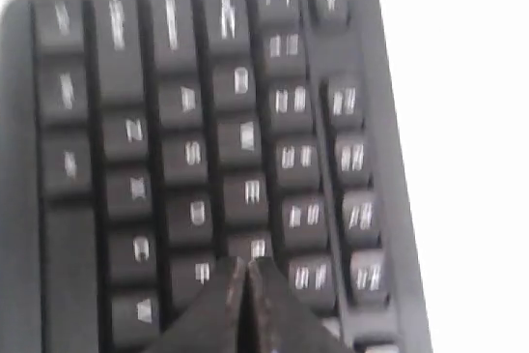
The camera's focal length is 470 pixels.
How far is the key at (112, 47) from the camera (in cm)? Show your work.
Physical size ≈ 1.4 cm
Endpoints: (96, 49), (139, 45)
Size in the image = √((139 - 96)² + (49 - 45)²) = 43 px
Depth = focal length · physical size / size in the image = 470 · 1.4 / 43 = 15.3 cm
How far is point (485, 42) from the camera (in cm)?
19.2
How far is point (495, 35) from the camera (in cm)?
19.3
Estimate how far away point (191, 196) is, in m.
0.156
